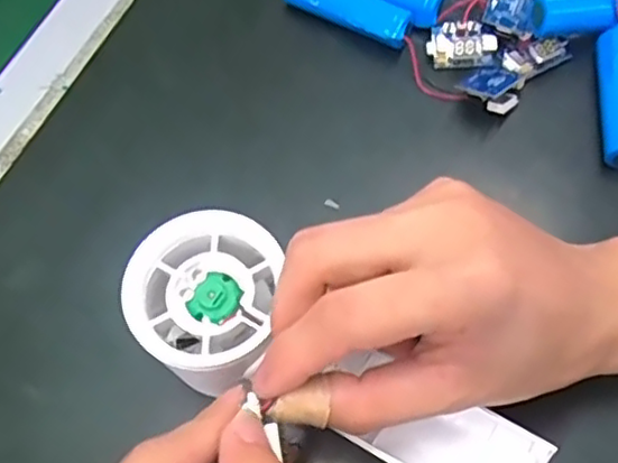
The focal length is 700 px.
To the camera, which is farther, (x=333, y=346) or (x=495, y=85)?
(x=495, y=85)

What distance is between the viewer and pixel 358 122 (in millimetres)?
341

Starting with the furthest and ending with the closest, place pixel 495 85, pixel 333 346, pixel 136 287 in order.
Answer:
1. pixel 495 85
2. pixel 136 287
3. pixel 333 346

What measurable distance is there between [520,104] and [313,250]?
17.1 cm

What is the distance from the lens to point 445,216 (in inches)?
8.33

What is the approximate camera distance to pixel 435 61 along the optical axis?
34.3 centimetres

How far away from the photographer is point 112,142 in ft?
1.111

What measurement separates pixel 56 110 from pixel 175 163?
6.8 centimetres

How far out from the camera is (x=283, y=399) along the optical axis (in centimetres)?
21.8

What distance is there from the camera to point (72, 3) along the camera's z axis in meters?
0.383

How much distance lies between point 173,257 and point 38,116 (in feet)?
0.460

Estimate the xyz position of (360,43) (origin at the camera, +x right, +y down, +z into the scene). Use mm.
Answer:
(26, -93, 353)

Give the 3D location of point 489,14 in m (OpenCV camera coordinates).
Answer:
(0.088, -0.106, 0.343)

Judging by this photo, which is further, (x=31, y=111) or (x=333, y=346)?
(x=31, y=111)

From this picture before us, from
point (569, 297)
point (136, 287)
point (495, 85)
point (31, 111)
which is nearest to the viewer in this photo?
point (569, 297)

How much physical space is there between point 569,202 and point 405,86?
9.6 cm

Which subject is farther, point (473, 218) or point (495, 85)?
point (495, 85)

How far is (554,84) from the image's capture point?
334 millimetres

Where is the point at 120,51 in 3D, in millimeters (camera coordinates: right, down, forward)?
(-94, -90, 365)

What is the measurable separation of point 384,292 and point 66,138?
0.670 feet

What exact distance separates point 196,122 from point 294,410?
0.173m

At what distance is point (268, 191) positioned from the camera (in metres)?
0.328

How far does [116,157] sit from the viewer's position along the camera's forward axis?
13.22 inches
